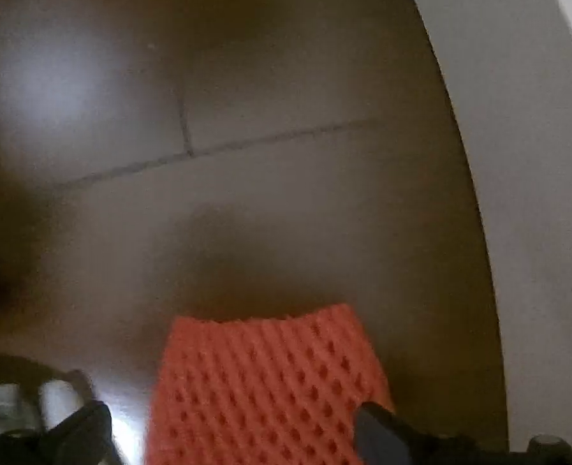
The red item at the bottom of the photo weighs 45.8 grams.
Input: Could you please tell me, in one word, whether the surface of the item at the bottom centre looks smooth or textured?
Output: Textured
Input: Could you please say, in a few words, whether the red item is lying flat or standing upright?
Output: Lying flat
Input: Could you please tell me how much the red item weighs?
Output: The red item weighs 45.8 grams.
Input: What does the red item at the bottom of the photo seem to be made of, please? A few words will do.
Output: Fabric or mesh-like material
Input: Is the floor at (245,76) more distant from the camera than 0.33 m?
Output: no
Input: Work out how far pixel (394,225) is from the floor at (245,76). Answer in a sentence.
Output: Pixel (394,225) and the floor at (245,76) sit about 0.09 m from each other.
